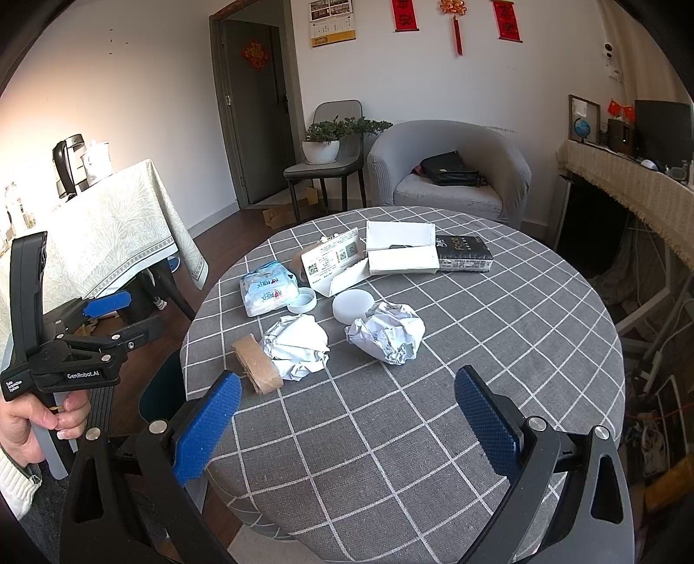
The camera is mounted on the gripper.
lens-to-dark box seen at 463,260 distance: 27 centimetres
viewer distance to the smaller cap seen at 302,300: 27 centimetres
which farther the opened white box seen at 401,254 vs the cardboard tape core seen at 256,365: the opened white box
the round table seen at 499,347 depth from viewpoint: 19 centimetres
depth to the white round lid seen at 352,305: 24 centimetres
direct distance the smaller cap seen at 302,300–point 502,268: 24 centimetres
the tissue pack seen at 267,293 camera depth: 24 centimetres
